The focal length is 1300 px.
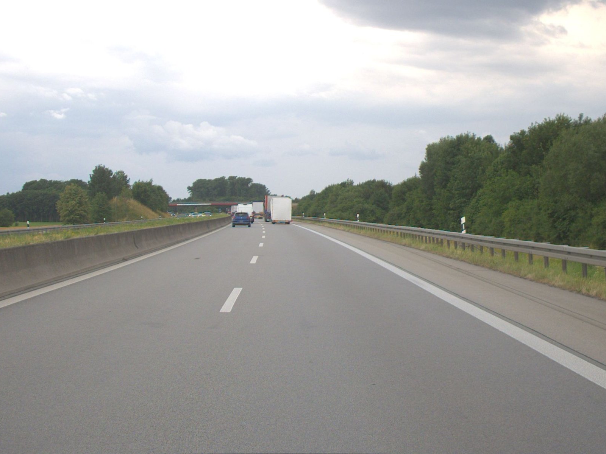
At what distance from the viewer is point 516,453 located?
8.10 metres

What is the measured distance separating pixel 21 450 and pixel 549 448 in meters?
3.37

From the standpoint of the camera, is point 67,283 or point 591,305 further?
point 67,283

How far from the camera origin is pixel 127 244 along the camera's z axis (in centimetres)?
3899

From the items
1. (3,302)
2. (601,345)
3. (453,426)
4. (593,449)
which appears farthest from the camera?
(3,302)

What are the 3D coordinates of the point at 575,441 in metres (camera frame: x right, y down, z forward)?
(1.78, 1.39, 8.52)

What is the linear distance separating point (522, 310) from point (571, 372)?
747 cm

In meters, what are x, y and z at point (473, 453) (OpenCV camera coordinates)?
(1.05, 1.39, 8.05)

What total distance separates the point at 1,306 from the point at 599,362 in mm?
9886

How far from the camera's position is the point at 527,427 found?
9.11 metres

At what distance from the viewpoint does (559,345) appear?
14.5m

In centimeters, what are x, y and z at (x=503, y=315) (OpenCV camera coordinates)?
(285, 125, 1858)

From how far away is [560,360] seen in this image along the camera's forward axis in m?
13.1

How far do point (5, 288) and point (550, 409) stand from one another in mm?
13934

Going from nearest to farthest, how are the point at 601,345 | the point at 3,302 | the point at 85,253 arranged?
the point at 601,345 < the point at 3,302 < the point at 85,253

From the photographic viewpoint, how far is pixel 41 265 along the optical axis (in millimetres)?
25576

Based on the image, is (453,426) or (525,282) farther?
(525,282)

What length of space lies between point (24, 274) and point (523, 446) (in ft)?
55.1

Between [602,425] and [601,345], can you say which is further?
[601,345]

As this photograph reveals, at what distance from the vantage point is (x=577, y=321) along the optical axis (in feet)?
58.5

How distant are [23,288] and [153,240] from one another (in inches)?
915

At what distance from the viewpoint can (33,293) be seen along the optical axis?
2265 centimetres

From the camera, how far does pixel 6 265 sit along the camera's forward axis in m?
22.6
